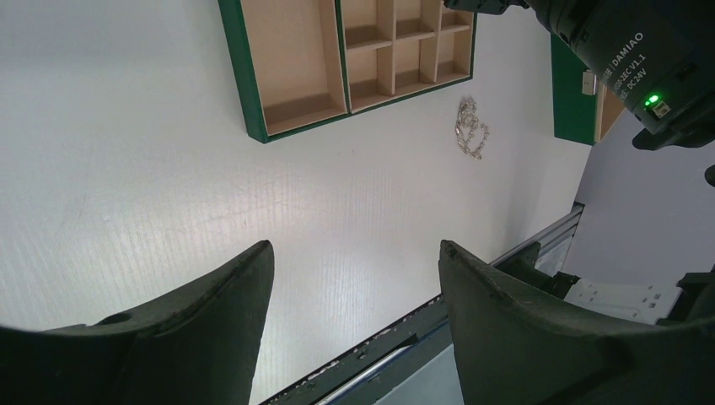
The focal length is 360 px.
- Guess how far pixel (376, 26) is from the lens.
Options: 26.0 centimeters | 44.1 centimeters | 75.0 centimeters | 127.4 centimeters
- 26.0 centimeters
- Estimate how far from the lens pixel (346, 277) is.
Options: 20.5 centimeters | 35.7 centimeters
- 35.7 centimeters
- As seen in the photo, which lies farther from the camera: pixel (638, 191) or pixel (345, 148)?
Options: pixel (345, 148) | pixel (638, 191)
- pixel (638, 191)
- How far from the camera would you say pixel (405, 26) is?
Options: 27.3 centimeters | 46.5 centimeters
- 27.3 centimeters
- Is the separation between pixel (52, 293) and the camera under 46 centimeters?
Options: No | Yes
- Yes
